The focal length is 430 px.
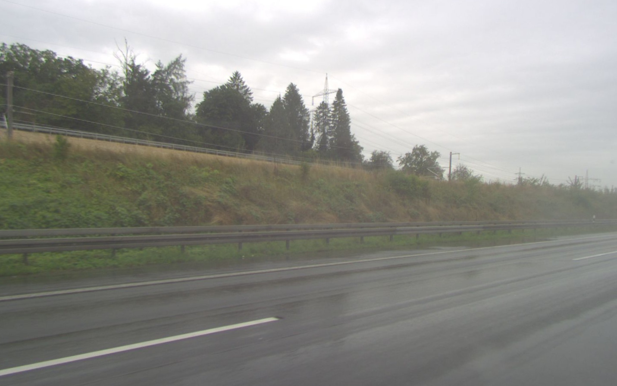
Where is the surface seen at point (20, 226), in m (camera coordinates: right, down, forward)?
(-8.27, 0.91, 12.13)

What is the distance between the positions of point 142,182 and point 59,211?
4294mm

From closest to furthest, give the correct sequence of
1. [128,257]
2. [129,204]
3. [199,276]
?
[199,276] < [128,257] < [129,204]

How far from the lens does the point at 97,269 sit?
34.7 ft

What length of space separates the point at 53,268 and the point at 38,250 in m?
0.54

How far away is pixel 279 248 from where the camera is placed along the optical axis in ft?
46.9

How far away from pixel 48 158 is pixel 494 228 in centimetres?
2339

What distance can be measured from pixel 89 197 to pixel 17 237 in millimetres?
2896

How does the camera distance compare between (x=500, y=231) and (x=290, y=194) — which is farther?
(x=500, y=231)

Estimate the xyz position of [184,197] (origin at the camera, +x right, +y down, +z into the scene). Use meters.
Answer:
(-5.05, 0.17, 17.37)

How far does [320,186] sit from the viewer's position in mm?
24805

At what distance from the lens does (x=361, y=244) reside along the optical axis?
16940 millimetres

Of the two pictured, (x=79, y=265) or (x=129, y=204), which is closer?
(x=79, y=265)

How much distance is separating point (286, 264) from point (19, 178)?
9644 millimetres

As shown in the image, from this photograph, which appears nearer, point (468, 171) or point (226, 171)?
point (226, 171)

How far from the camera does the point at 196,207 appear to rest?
1700cm

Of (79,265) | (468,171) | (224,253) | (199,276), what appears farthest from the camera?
(468,171)

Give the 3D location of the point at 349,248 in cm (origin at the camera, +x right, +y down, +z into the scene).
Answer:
(156, 206, 1632)

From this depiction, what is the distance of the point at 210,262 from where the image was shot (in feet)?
41.4

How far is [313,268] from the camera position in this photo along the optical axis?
412 inches

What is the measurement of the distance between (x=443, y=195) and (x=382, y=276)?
957 inches

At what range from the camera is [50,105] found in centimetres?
7291

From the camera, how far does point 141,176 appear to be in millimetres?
17643
